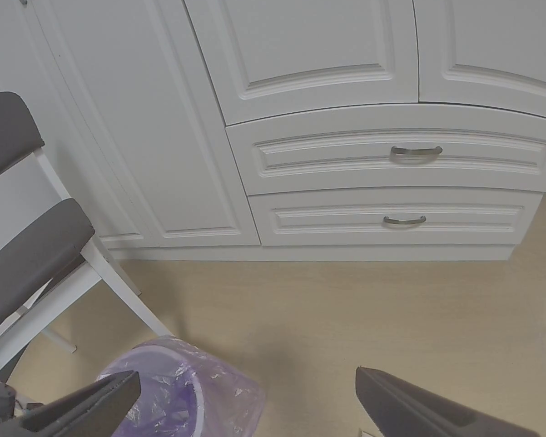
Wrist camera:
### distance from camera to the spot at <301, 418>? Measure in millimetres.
Estimated at 379mm.

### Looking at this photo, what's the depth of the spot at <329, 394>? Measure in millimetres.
Looks like 413mm.

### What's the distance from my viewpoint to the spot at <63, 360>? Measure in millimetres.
Roughly 536mm.

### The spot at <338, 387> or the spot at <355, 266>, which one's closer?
The spot at <338, 387> is the nearer one.

